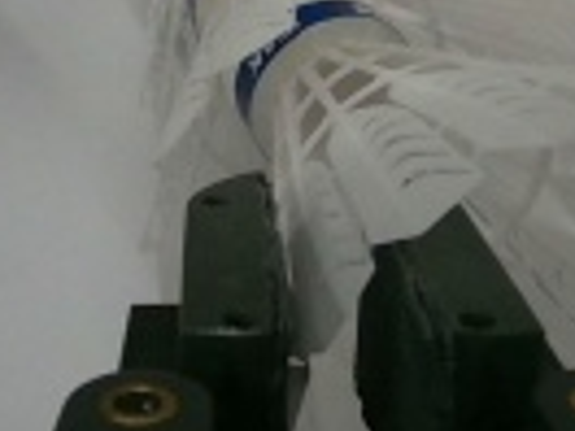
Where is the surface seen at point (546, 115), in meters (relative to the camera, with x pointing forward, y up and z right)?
(0.091, 0.010, 0.024)

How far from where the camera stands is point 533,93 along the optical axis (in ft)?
0.31

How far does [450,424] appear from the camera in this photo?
7.4cm

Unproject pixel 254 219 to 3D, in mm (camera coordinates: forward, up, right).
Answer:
(92, 0, -3)

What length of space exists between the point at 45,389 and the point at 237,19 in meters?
0.06

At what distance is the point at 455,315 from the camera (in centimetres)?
7.4

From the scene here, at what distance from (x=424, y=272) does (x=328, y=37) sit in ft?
0.14

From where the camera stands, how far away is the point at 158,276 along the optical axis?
0.15 m

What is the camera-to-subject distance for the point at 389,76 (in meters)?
0.10

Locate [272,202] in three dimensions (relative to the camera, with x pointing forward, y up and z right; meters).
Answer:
(0.097, 0.001, -0.002)

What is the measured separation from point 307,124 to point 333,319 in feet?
0.07

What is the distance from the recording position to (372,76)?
99 mm

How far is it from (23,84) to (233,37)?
0.261 feet

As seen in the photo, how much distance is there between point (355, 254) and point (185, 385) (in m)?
0.03

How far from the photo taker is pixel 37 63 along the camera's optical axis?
189mm

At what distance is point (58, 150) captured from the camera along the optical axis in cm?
17.3

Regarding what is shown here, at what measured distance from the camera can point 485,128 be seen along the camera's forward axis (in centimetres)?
9.0
